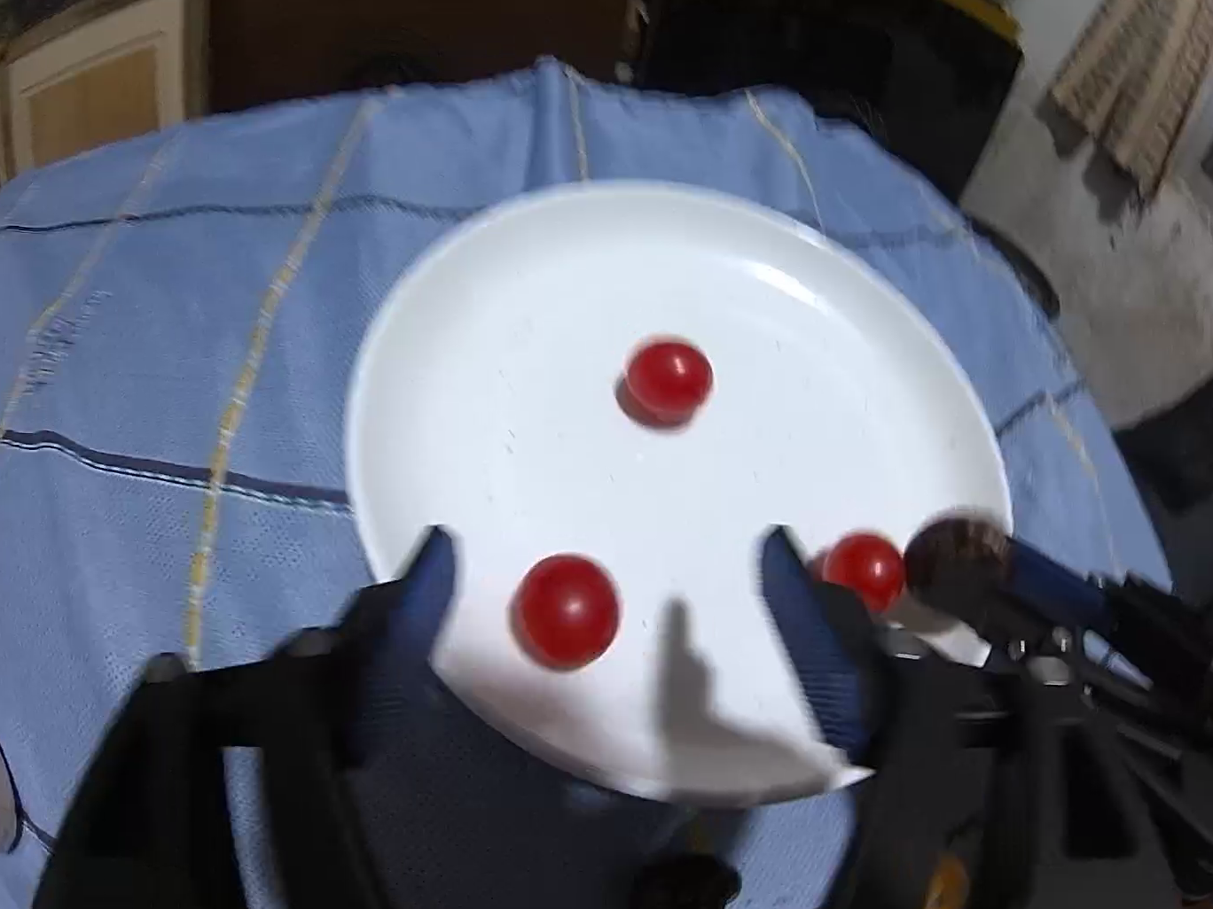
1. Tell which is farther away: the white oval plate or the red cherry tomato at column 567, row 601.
white oval plate
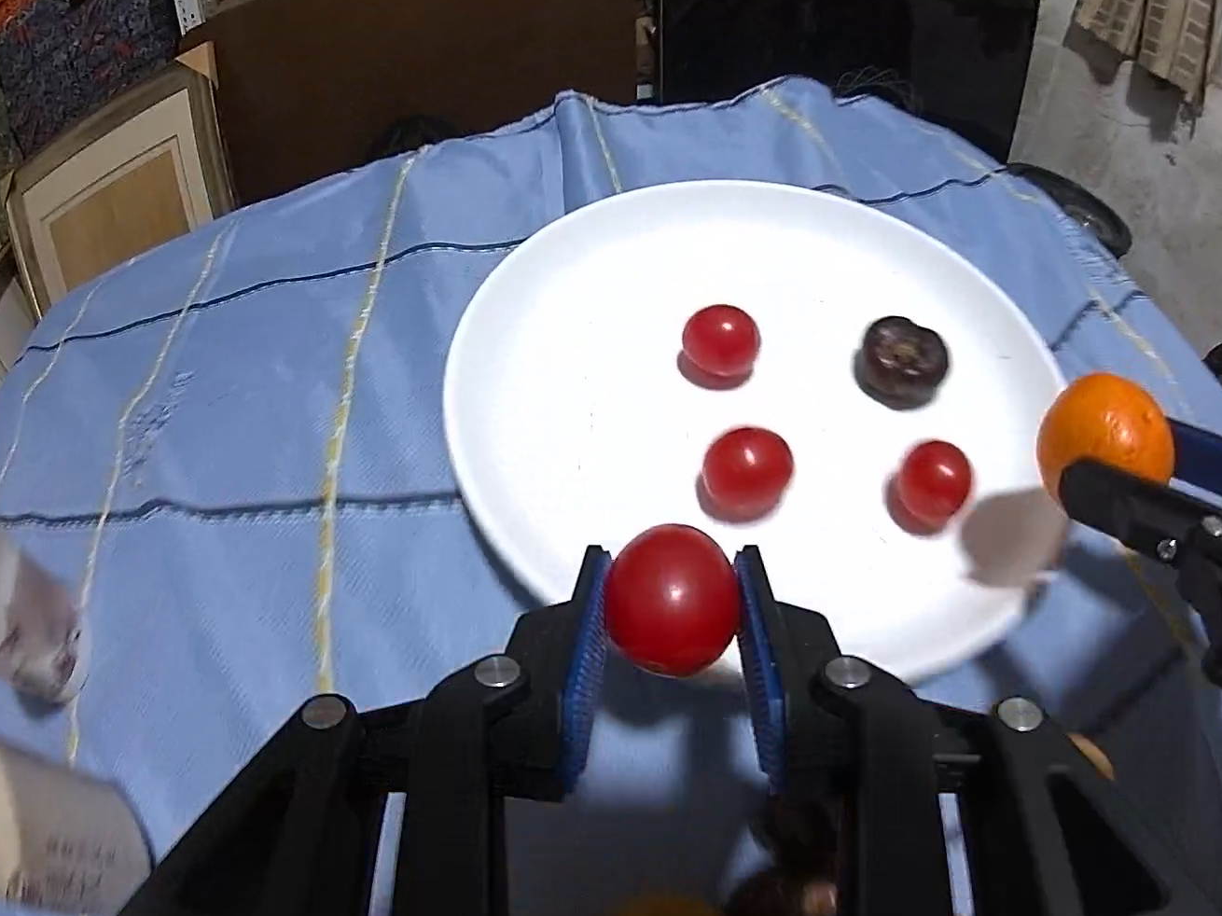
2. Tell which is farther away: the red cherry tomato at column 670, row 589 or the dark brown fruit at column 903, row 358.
dark brown fruit
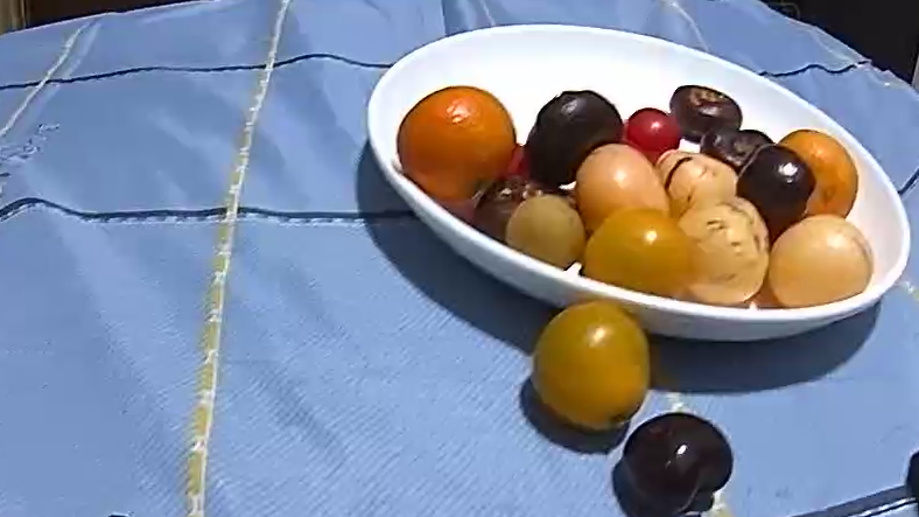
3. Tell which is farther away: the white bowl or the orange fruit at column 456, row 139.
white bowl
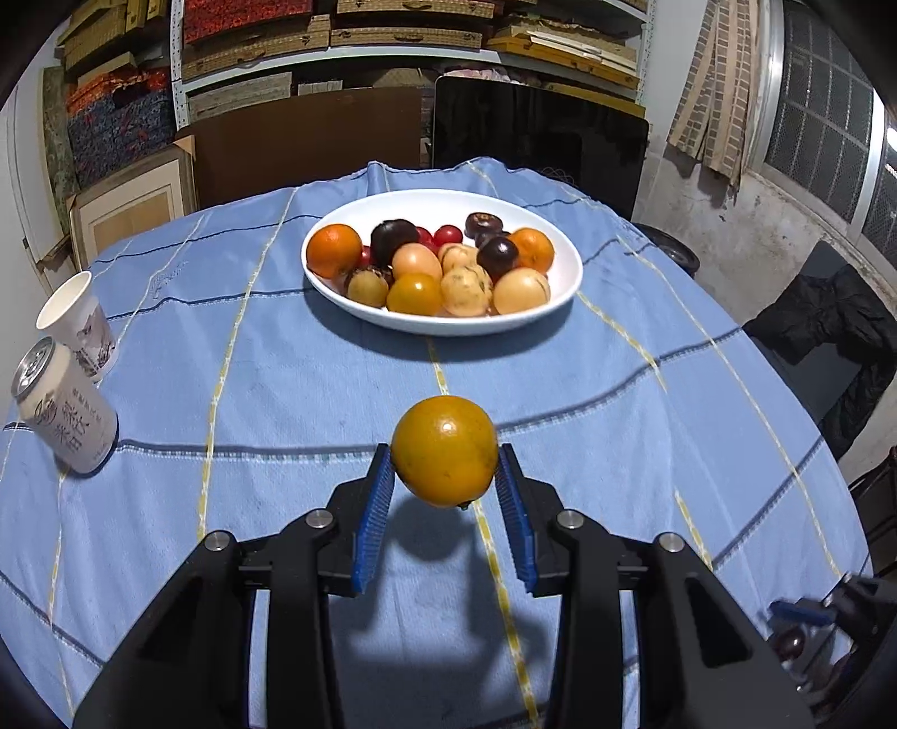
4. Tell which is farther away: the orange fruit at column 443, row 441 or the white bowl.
white bowl
